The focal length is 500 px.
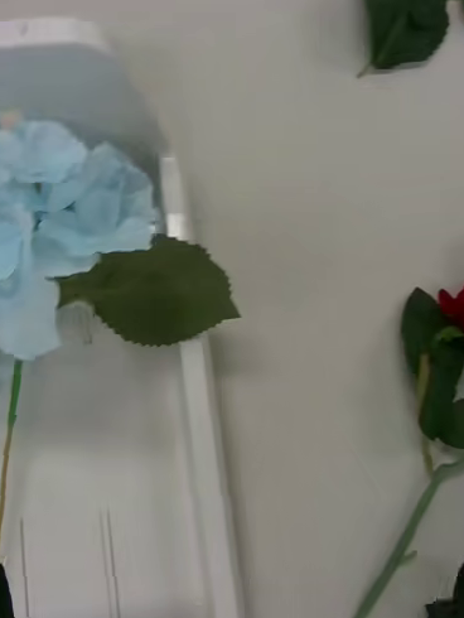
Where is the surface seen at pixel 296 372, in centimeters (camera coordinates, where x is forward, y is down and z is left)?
(32.5, 4.2, -4.3)

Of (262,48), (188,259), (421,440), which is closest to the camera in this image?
(188,259)

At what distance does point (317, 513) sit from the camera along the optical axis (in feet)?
1.002

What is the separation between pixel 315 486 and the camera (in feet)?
1.014

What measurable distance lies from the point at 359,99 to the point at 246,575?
1.118 feet

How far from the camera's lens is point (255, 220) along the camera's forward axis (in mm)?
347

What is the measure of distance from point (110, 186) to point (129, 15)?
187mm

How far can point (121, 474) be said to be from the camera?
296 millimetres

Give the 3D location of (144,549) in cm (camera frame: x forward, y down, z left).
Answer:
(28.7, 14.4, 5.2)

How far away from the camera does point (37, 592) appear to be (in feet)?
0.910

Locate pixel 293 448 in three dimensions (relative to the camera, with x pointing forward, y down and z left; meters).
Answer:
(0.314, 0.090, -0.039)

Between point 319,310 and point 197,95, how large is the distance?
18.0cm

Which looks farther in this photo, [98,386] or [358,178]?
[358,178]

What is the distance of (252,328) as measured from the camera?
0.330 m

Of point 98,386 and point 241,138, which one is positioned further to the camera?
point 241,138

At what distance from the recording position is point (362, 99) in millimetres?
373

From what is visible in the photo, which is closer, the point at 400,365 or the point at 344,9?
the point at 400,365

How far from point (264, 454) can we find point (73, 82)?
23.7 centimetres

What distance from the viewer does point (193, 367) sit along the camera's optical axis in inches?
11.03

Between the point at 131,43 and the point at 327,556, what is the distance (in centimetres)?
38.2

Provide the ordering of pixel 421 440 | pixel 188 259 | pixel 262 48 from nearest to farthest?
pixel 188 259, pixel 421 440, pixel 262 48

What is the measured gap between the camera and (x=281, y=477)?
30.9 centimetres

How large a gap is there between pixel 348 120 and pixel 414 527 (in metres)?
0.287
